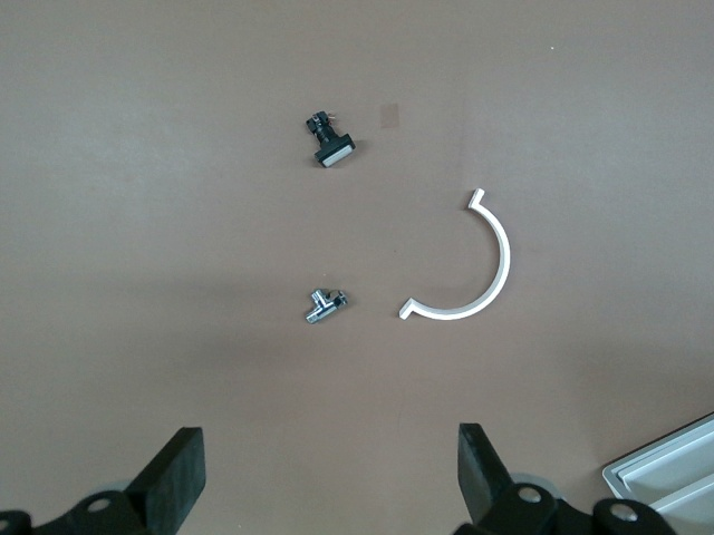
1. Is the spot at pixel (372, 262) more distant from the camera than 1 meter?
No
2. Range to the spot at pixel (599, 234), in m? A rough figure will do. Digits only.
0.56
3. From where this photo was taken, how far away is the spot at pixel (519, 305), in m? A rough figure will do. Digits only.
0.58
4. What's the depth to the spot at pixel (684, 245), in m? A rough figure will do. Digits only.
0.55
5. Find the distance between the spot at pixel (648, 78) and the camera. Report lengths in m. A rough figure will do. Digits only.
0.53
